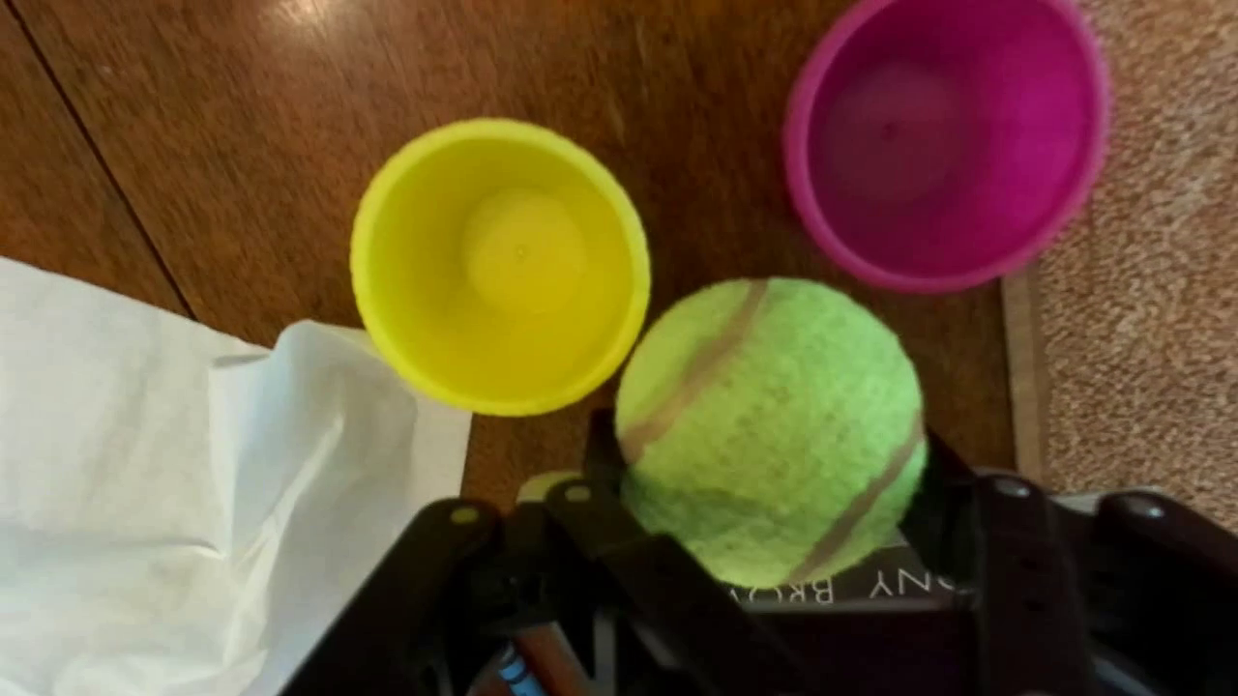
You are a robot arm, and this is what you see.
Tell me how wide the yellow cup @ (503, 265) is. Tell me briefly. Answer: Around 5.9 cm across.
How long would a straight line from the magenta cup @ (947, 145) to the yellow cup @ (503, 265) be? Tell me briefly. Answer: Somewhere around 10.6 cm.
